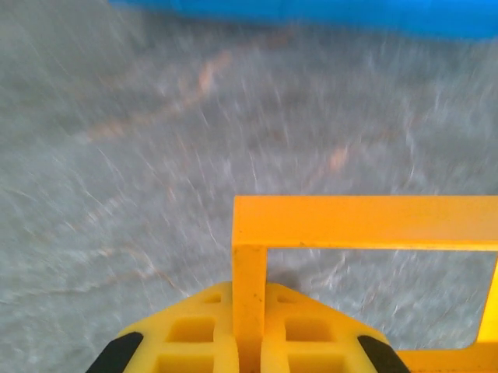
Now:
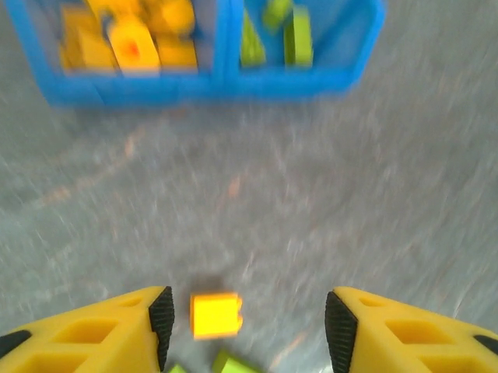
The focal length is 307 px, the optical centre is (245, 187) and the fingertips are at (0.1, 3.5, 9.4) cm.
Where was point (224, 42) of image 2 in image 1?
out of view
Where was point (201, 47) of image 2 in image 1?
out of view
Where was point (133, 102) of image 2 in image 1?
[222, 11]
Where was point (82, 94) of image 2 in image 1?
out of view
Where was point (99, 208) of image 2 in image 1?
[157, 157]
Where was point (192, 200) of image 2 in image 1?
[278, 167]
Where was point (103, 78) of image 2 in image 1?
out of view
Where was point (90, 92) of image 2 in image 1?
out of view
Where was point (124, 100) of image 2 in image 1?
[210, 8]
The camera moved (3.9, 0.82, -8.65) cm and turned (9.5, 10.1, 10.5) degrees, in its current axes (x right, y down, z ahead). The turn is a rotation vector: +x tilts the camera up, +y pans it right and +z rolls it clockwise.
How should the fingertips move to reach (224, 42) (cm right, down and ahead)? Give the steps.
Match in image 1: out of view, so can't triangulate
Depth ≈ 25.7 cm
Right of the camera = (x - centre x) * depth / focal length = (224 - 245) * 25.7 / 307 = -1.8 cm
Down from the camera = (y - centre y) * depth / focal length = (42 - 187) * 25.7 / 307 = -12.1 cm
Offset = (right, down, depth) - fingertips = (-1.8, -12.1, 25.7) - (0.1, 3.5, 9.4) = (-1.9, -15.6, 16.3) cm
If I closed now, would that point be between the fingertips? no
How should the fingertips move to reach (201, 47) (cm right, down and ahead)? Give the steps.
Match in image 1: out of view, so can't triangulate
Depth ≈ 29.5 cm
Right of the camera = (x - centre x) * depth / focal length = (201 - 245) * 29.5 / 307 = -4.2 cm
Down from the camera = (y - centre y) * depth / focal length = (47 - 187) * 29.5 / 307 = -13.5 cm
Offset = (right, down, depth) - fingertips = (-4.2, -13.5, 29.5) - (0.1, 3.5, 9.4) = (-4.3, -17.0, 20.1) cm
If I closed now, would that point be between the fingertips? no
